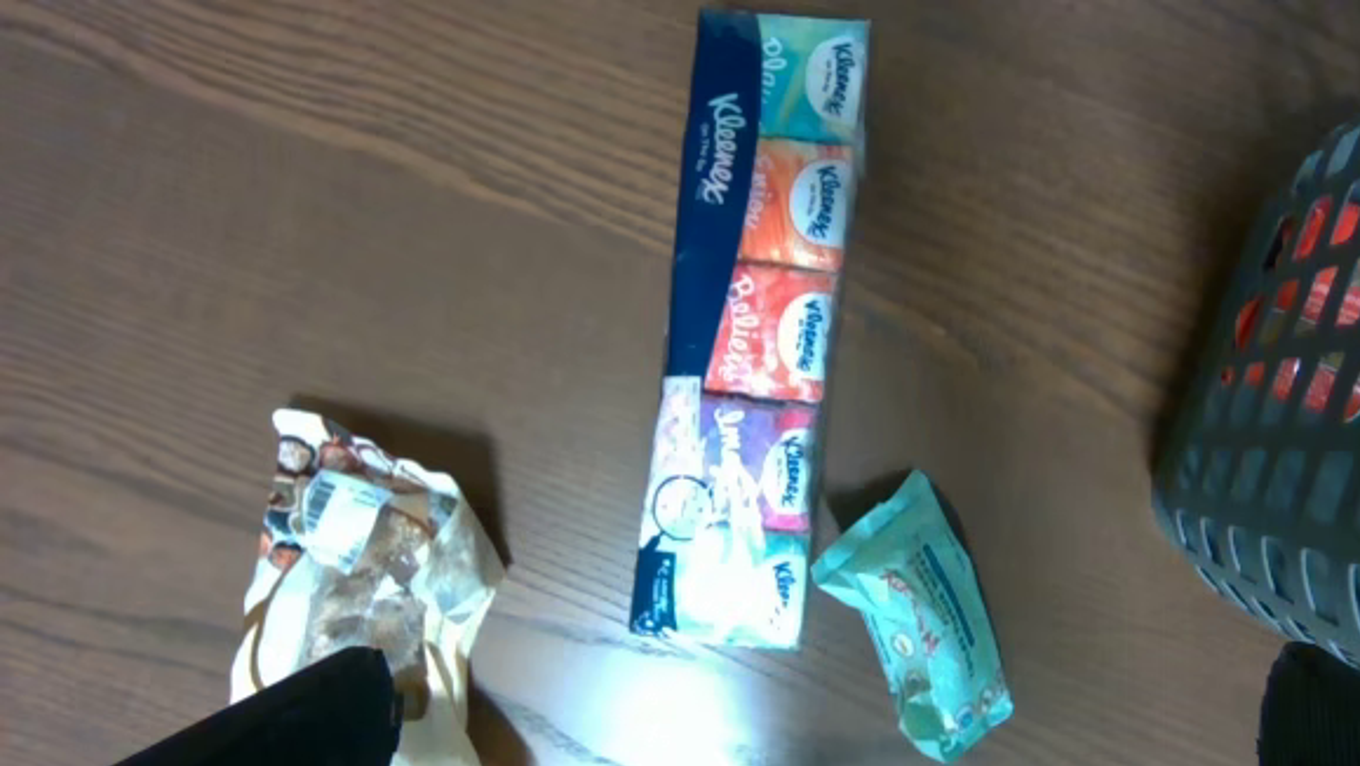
Query: Is the breadth of the teal pouch at <896, 572> smaller than 0.02 meters?
Result: No
Query: distance from camera to the teal pouch at <896, 572>?
Result: 0.329 meters
Query: Along its longest axis, how long is the teal pouch at <896, 572>?
Result: 0.114 meters
